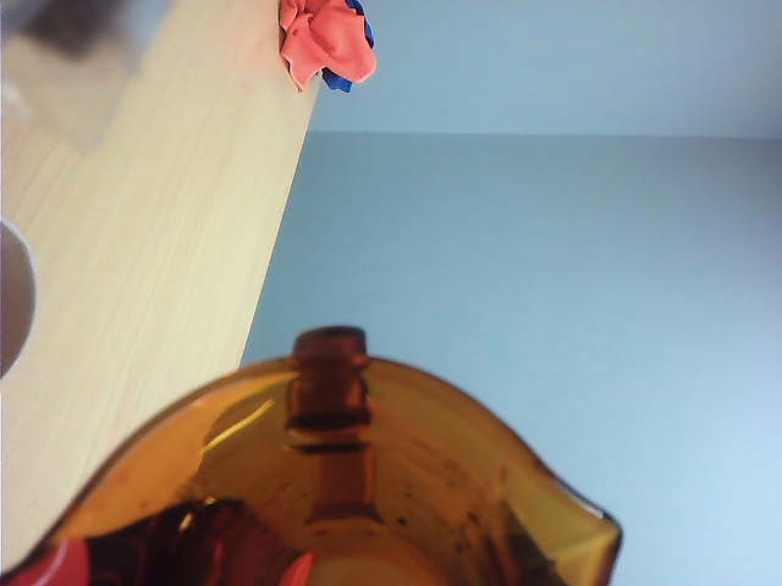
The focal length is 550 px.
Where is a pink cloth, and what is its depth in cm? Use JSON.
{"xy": [324, 29], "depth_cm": 76.9}
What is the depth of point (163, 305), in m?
0.503
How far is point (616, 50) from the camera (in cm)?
201.4
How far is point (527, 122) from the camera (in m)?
2.338
